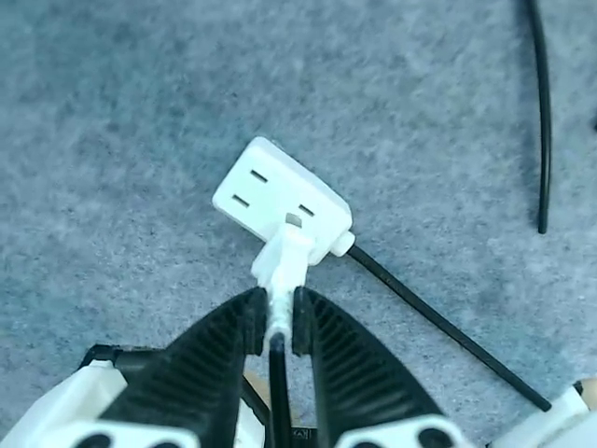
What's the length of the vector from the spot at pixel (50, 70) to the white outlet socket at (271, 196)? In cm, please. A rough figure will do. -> roughly 10 cm
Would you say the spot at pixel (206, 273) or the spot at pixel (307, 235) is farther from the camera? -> the spot at pixel (206, 273)
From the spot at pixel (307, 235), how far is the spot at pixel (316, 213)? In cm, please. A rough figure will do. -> roughly 1 cm
